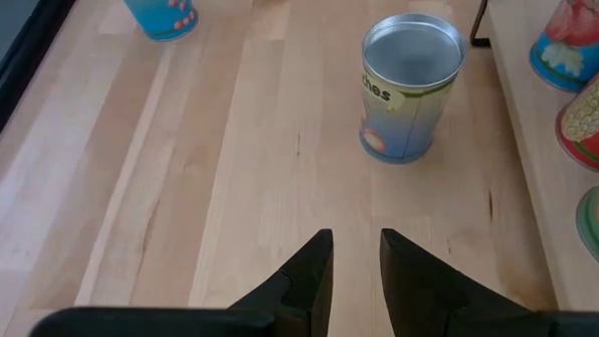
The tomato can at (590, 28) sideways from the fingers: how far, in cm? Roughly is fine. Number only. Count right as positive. 16
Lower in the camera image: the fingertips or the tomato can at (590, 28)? The fingertips
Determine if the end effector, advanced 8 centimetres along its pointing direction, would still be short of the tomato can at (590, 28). Yes
